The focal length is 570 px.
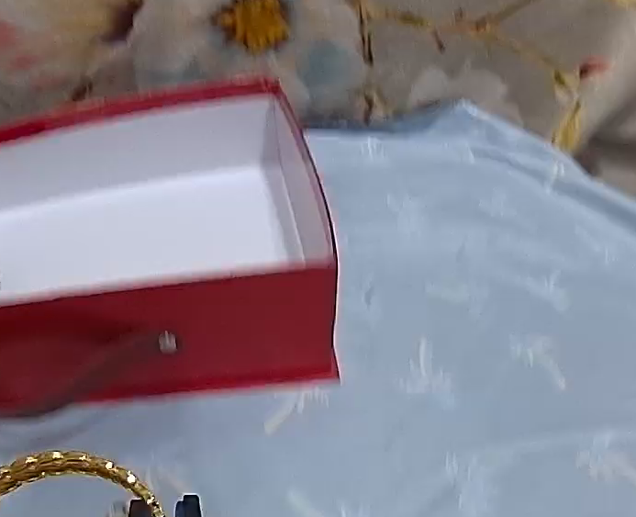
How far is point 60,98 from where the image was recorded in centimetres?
51.9

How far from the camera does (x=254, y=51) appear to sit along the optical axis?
517mm

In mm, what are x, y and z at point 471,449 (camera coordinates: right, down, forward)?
(91, 102, 304)

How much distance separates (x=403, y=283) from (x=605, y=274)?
191 mm

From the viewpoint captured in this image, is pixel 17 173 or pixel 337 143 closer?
pixel 17 173

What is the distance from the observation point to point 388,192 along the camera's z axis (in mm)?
500

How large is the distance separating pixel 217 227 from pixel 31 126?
191 mm

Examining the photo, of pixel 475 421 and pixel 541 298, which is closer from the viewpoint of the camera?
pixel 475 421

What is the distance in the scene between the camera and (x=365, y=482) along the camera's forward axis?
284 mm

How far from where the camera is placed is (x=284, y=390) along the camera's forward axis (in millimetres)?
340

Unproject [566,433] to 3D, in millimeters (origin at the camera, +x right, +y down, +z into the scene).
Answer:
(157, 95, 313)

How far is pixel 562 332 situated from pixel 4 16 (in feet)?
1.767

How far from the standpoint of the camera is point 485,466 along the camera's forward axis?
0.293m

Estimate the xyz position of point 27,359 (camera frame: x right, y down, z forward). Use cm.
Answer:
(-16.8, 5.6, 29.6)

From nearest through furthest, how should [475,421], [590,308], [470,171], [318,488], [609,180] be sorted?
1. [318,488]
2. [475,421]
3. [590,308]
4. [470,171]
5. [609,180]

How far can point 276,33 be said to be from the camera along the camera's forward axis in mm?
505

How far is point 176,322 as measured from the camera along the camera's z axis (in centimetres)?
29.9

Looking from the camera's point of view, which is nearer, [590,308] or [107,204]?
[590,308]

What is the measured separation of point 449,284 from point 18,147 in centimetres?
38.4

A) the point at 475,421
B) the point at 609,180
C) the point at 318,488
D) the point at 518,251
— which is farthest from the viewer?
the point at 609,180

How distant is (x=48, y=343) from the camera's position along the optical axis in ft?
0.955

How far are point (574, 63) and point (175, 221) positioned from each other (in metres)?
0.432

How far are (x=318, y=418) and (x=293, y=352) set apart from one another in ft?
0.136
